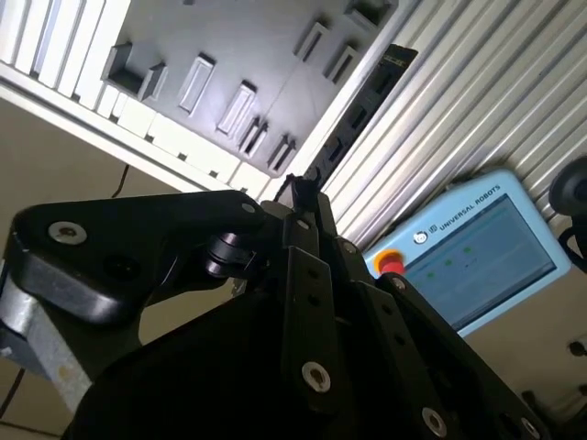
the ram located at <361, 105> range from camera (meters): 0.148
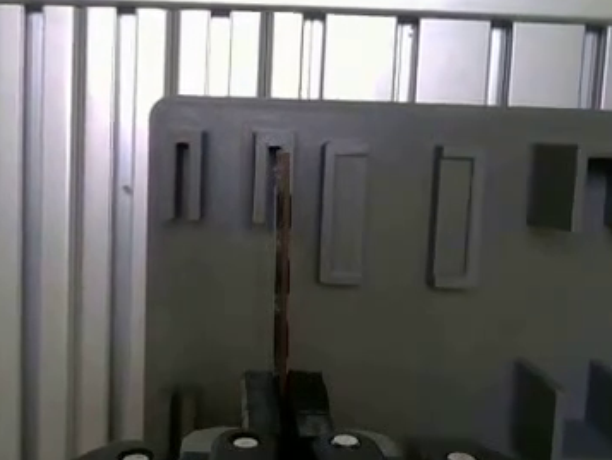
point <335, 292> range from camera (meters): 0.291
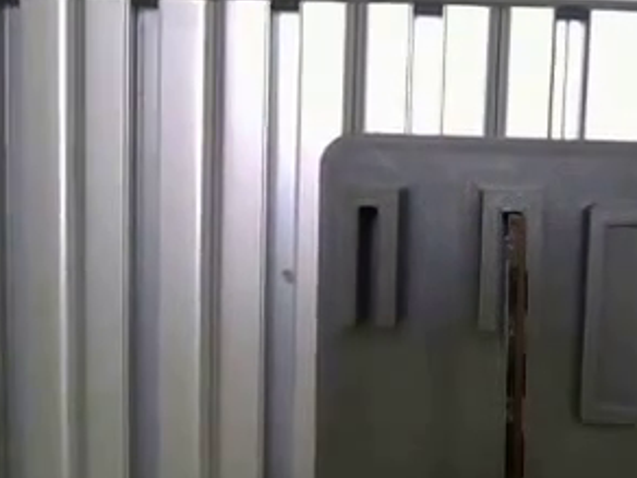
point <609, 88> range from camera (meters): 0.232
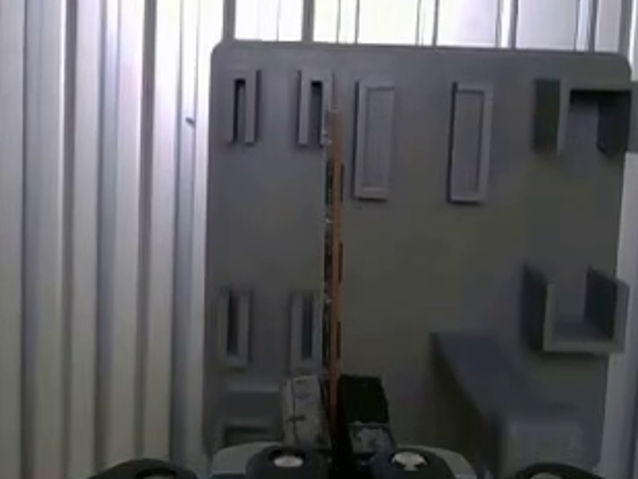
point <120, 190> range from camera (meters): 0.412
